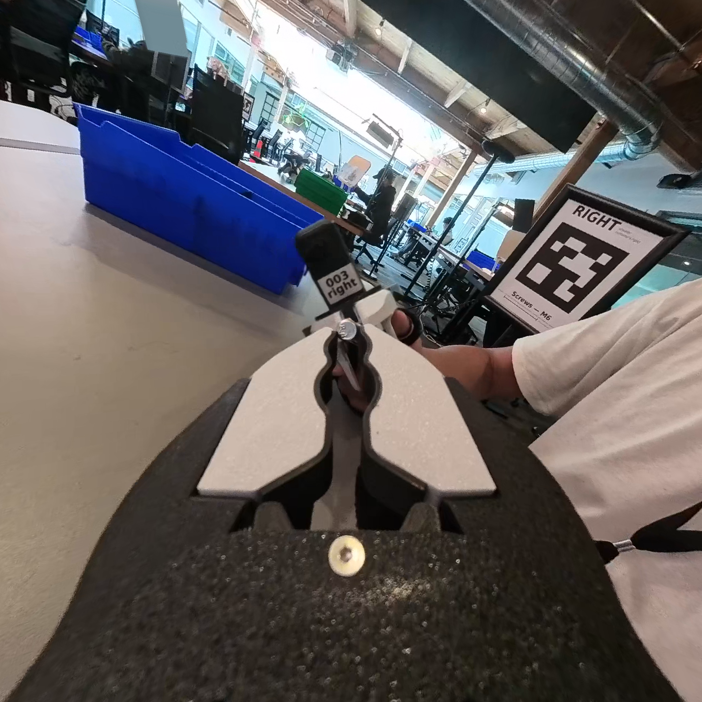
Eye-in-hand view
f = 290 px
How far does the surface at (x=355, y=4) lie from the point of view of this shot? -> 4.333 meters
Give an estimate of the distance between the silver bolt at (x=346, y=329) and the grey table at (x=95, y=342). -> 0.203 meters
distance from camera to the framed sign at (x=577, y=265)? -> 0.654 meters
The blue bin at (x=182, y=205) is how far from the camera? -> 0.368 meters
